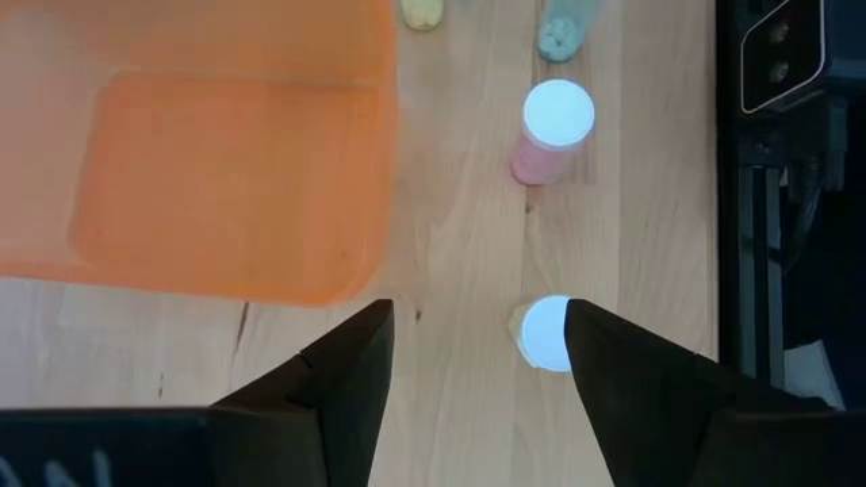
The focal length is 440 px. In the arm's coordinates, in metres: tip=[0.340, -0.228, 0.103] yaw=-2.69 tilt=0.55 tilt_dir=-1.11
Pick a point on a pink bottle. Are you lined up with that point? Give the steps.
Pink bottle: at (558, 106)
Going straight down, the gripper lands at: (459, 331)
Error right in the image ≈ 0.036 m
Error up in the image ≈ 0.081 m
Image right, in the arm's axes = (cos(yaw), sin(yaw)) = (cos(-2.69), sin(-2.69)) = (-0.900, -0.436)
Image up, in the arm's axes = (-sin(yaw), cos(yaw)) = (0.436, -0.900)
Move = error right × image right + error up × image up = 0.036 × (-0.900, -0.436) + 0.081 × (0.436, -0.900) = (0.003, -0.089) m
Goal = tip + move = (0.340, -0.228) + (0.003, -0.089) = (0.343, -0.317) m
Distance to move = √(0.003² + (-0.089)²) = 0.089 m
Lined up (within 0.02 m)? 0.089 ≥ 0.02, so no
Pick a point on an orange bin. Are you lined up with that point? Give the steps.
Orange bin: at (199, 110)
Going straight down, the gripper lands at: (459, 331)
Error right in the image ≈ -0.140 m
Error up in the image ≈ 0.119 m
Image right, in the arm's axes = (cos(yaw), sin(yaw)) = (cos(-2.69), sin(-2.69)) = (-0.900, -0.436)
Image up, in the arm's axes = (-sin(yaw), cos(yaw)) = (0.436, -0.900)
Move = error right × image right + error up × image up = -0.140 × (-0.900, -0.436) + 0.119 × (0.436, -0.900) = (0.178, -0.046) m
Goal = tip + move = (0.340, -0.228) + (0.178, -0.046) = (0.518, -0.274) m
Distance to move = √(0.178² + (-0.046)²) = 0.184 m
Lined up (within 0.02 m)? 0.184 ≥ 0.02, so no
